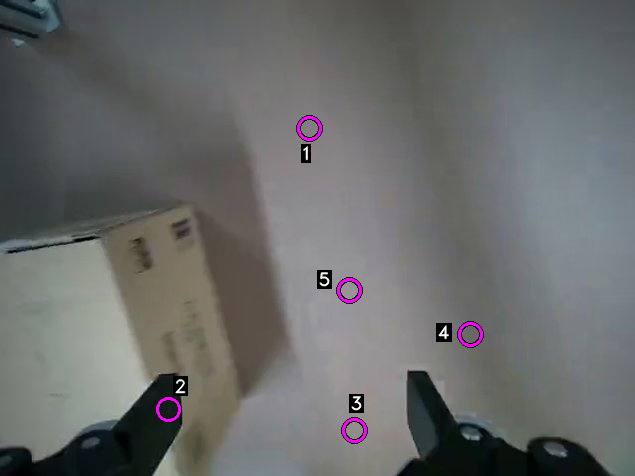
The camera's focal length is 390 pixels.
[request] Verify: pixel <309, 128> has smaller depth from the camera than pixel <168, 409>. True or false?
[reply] false
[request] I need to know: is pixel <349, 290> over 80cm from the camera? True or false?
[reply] false
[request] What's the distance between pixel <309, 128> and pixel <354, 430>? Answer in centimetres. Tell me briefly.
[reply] A straight line from pixel <309, 128> to pixel <354, 430> would be 48.1cm long.
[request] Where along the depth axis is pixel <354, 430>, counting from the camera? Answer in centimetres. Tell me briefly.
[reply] The depth of pixel <354, 430> is 62.5cm.
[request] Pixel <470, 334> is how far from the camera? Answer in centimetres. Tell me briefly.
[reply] Pixel <470, 334> sits 55.7cm from the camera.
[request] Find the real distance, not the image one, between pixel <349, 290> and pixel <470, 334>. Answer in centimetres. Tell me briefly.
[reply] Straight-line distance, pixel <349, 290> to pixel <470, 334>: 18.7cm.
